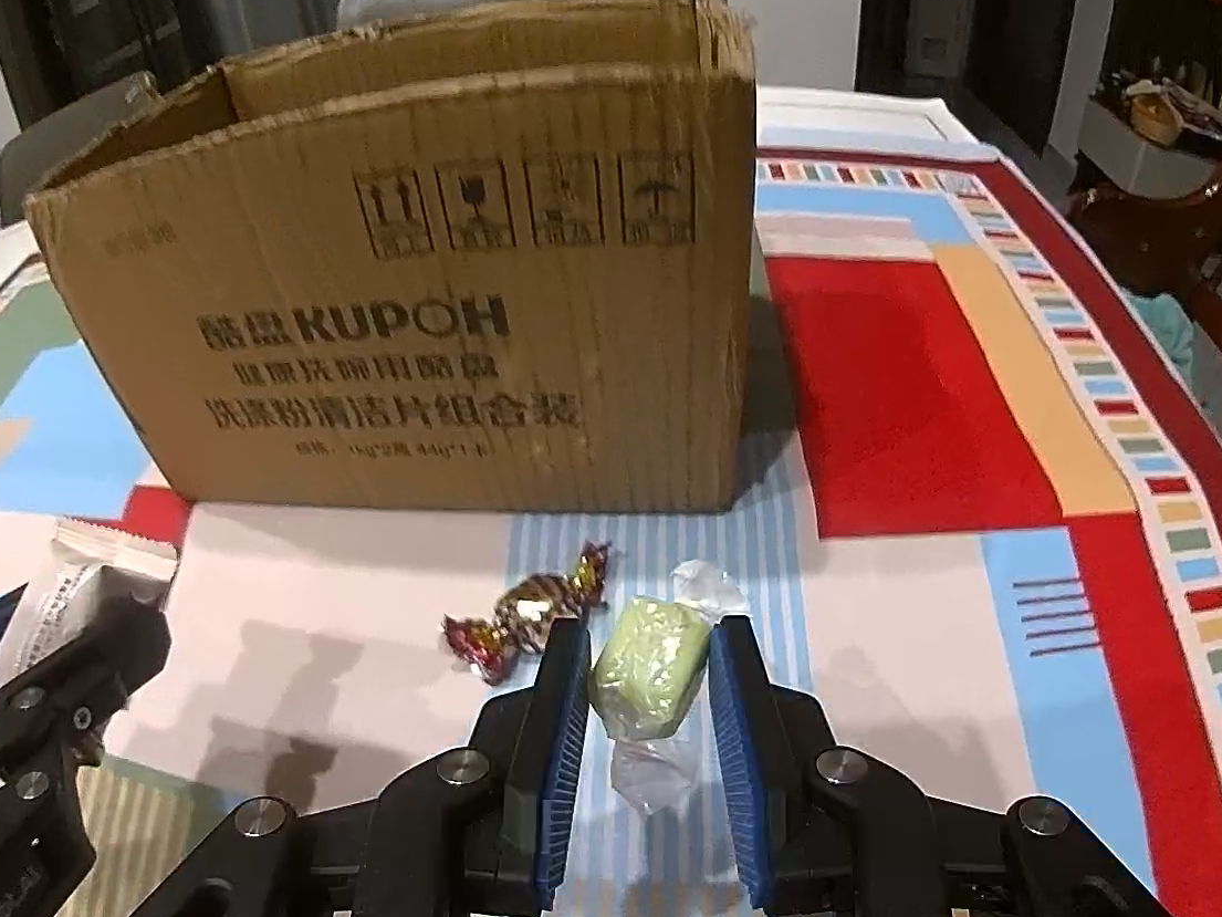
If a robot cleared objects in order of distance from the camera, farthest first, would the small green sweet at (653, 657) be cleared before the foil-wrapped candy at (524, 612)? no
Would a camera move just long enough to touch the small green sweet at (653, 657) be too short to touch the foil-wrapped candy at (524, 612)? yes
